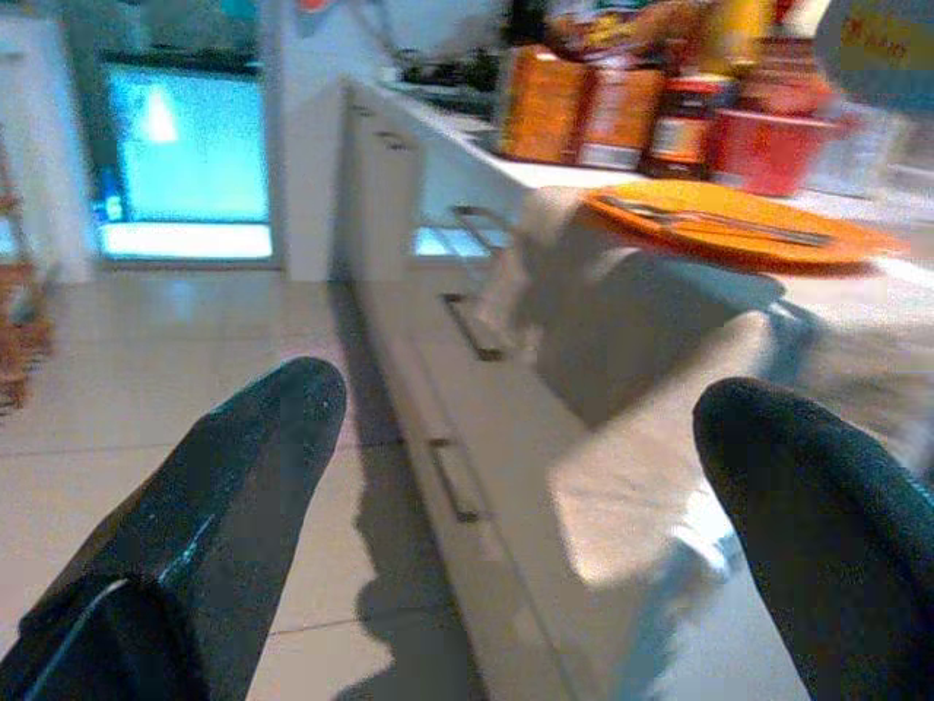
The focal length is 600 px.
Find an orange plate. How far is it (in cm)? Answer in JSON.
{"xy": [730, 227], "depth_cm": 43.5}
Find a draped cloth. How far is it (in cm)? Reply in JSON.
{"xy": [642, 314], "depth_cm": 37.2}
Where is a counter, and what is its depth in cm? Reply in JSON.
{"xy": [873, 298], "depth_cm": 35.3}
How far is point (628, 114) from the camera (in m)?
0.662
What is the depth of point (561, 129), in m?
0.655
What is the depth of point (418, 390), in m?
1.032
